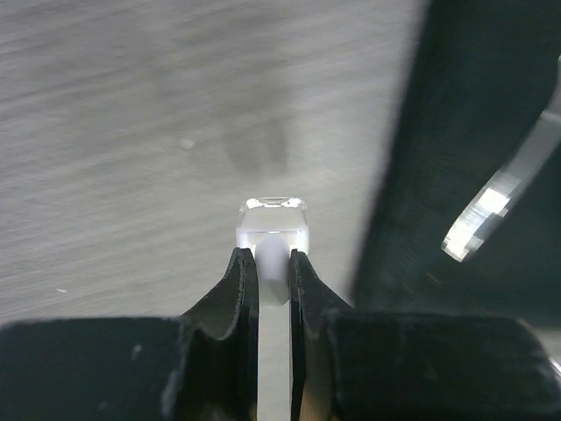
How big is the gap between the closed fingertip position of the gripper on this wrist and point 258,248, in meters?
0.009

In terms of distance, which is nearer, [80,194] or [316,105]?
[316,105]

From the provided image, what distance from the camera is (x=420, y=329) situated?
0.108ft

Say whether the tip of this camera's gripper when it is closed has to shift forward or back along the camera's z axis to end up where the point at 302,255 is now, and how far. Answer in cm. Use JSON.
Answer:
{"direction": "back", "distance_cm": 2.3}

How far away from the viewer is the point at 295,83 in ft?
0.658

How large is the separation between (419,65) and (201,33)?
0.124m

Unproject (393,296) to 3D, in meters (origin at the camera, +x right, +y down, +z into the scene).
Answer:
(0.086, 0.064, 0.264)

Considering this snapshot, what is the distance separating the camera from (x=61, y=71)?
0.630 ft

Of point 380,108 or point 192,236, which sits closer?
point 380,108

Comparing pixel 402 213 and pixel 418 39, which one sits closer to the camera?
pixel 418 39

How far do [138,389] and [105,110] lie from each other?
0.211m

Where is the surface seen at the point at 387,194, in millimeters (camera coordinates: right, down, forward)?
(71, -12, 231)

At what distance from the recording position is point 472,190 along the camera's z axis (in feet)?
0.751

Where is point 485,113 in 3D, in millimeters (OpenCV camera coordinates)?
(123, -59, 205)

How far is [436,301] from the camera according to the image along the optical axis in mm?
271

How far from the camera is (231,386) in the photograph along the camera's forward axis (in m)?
0.061

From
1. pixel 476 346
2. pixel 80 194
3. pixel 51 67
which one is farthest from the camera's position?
pixel 80 194

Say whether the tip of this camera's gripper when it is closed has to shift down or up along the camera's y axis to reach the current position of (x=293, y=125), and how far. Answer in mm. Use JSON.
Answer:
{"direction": "up", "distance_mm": 71}

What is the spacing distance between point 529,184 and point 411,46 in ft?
0.408

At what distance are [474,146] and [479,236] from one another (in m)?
0.070

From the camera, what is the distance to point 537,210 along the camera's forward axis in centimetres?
23.8

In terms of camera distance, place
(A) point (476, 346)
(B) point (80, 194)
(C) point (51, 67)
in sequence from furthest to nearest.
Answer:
(B) point (80, 194) > (C) point (51, 67) > (A) point (476, 346)

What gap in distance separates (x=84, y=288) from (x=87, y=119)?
134mm

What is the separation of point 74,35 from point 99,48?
14 mm

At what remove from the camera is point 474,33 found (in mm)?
185

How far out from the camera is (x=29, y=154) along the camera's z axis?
0.702 ft

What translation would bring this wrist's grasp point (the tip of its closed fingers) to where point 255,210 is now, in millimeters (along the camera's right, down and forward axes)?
(-10, -19, 34)
